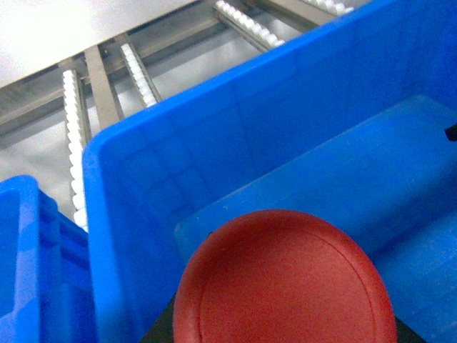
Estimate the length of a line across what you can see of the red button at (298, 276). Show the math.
Physical size ~ 4.4 cm
Edges: (182, 276), (380, 276)
Size in pixels = 380 - 182 = 198 px
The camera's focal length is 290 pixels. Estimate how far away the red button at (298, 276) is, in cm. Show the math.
Depth = focal length * physical size / size in pixels = 290 * 4.4 / 198 = 6.4 cm
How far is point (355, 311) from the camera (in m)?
0.057
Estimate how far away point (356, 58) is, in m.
0.305
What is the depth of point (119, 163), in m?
0.262
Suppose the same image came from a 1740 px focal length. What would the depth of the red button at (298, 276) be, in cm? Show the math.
Depth = focal length * physical size / size in pixels = 1740 * 4.4 / 198 = 38.7 cm
